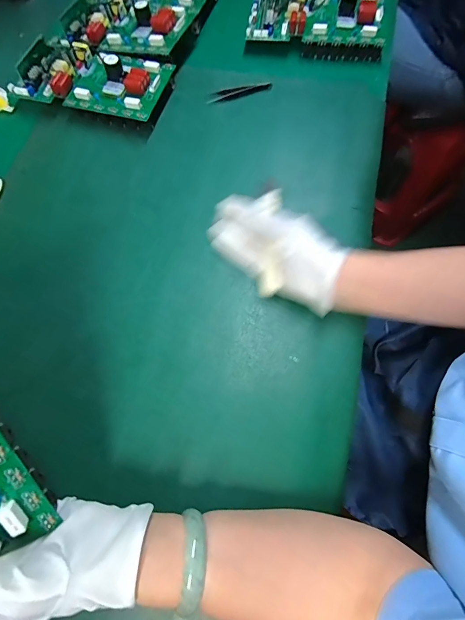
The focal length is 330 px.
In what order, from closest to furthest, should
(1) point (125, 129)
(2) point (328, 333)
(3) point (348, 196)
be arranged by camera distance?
(2) point (328, 333) → (3) point (348, 196) → (1) point (125, 129)

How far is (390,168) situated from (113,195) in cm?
94.2

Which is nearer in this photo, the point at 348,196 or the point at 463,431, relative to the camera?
the point at 463,431

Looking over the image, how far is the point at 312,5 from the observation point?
55.9cm

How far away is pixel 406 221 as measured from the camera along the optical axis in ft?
3.925

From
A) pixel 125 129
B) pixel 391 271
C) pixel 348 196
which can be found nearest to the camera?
pixel 391 271

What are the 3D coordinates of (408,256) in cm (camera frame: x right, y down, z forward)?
(18.4, -5.5, 34.2)

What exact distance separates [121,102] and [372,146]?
1.218 ft

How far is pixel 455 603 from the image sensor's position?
217 millimetres

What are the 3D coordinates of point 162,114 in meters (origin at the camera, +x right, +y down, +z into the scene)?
(-0.109, -0.306, 0.517)

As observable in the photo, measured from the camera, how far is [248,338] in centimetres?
38.4

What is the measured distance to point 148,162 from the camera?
1.599 ft

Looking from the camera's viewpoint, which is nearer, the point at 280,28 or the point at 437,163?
the point at 280,28

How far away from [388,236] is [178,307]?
3.620 ft

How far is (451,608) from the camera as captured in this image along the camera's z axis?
215 millimetres

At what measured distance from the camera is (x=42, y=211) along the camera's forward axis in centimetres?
44.4

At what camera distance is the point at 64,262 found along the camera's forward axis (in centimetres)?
42.2

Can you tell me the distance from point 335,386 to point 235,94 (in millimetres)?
470

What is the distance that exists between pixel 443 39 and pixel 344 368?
0.806 m

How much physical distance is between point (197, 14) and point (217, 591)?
760 millimetres

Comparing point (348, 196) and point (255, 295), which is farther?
point (348, 196)

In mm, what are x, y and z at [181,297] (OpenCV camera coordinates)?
(-63, -15, 401)

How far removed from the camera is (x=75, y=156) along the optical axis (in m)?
0.479
